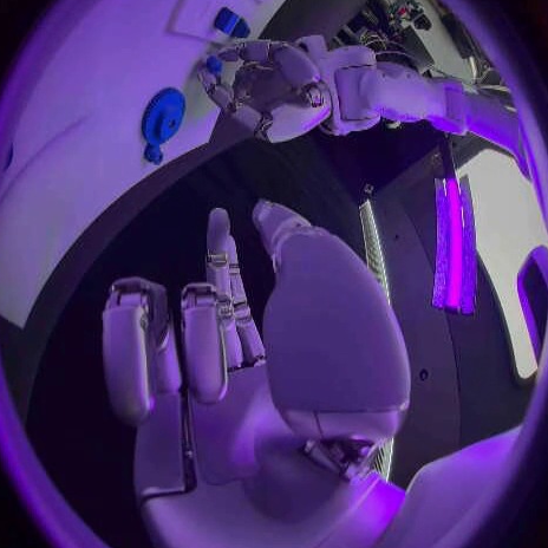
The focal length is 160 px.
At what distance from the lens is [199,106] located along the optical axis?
0.170 m

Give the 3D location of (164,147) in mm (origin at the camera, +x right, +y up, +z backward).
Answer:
(-154, 144, -165)

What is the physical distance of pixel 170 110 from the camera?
0.379 feet

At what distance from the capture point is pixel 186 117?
0.536 ft

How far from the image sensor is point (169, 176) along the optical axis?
241 millimetres

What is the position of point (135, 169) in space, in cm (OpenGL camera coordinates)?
(-17.4, 10.5, -13.6)

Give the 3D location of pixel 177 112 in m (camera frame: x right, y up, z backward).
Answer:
(-0.110, 0.149, -0.126)

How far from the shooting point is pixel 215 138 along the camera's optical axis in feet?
1.004

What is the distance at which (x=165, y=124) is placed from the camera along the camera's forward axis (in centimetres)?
12.1

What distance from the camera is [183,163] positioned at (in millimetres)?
262

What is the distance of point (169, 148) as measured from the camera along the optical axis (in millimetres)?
177

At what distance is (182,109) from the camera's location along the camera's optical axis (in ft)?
0.426

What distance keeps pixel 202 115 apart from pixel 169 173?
106 millimetres
